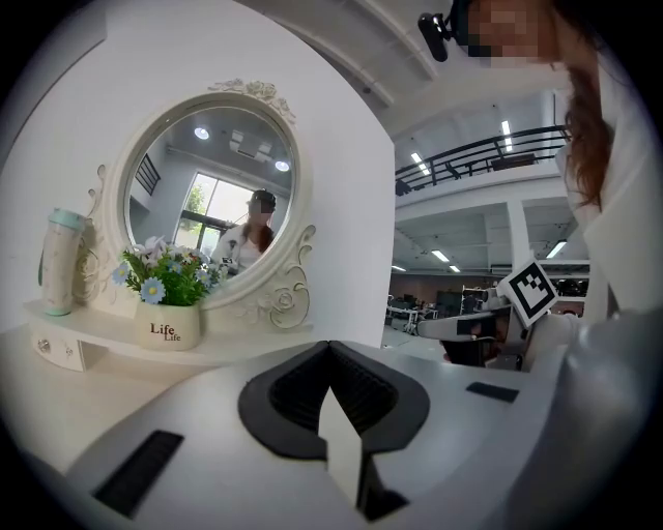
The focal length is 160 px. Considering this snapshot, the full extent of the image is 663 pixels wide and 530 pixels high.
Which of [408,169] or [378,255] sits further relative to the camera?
[408,169]

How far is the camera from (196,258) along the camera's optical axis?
220 mm

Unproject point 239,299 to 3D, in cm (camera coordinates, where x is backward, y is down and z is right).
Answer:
(-33.1, 8.1, -21.3)

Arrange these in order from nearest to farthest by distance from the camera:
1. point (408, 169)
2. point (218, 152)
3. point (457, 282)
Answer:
point (218, 152) < point (408, 169) < point (457, 282)

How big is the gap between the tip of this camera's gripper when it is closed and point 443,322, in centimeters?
16.4

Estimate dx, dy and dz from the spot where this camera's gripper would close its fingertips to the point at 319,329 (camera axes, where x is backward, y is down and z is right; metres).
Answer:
(-0.389, 0.163, -0.046)

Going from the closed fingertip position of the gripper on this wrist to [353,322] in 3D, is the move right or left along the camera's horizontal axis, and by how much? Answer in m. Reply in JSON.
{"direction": "right", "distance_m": 0.084}

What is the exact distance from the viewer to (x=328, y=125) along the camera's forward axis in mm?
512

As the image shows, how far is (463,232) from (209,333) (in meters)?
4.177

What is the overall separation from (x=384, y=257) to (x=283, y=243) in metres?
0.528

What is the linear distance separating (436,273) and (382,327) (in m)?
5.558

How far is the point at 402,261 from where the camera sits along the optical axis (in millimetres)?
4820

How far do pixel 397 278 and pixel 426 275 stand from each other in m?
1.165

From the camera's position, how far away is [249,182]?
360mm

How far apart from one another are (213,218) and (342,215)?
1.350ft

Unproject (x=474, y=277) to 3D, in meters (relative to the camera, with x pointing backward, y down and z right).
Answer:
(-4.600, 0.482, 5.359)

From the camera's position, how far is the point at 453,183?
1.880m

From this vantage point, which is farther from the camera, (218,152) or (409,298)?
(409,298)

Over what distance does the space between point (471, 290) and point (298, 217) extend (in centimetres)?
700.2

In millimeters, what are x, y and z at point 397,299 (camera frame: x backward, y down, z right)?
(-5204, 1227, 2341)

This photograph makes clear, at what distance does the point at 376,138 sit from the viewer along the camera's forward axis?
746mm

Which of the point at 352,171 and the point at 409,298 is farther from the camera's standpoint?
the point at 409,298

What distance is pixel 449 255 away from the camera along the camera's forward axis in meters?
4.267

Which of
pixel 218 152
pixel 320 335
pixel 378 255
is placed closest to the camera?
pixel 218 152

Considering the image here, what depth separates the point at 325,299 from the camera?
1.696 feet

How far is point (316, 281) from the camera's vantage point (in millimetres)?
495

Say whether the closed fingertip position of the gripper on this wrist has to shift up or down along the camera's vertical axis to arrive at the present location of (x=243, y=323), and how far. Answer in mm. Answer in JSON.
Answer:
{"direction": "down", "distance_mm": 89}
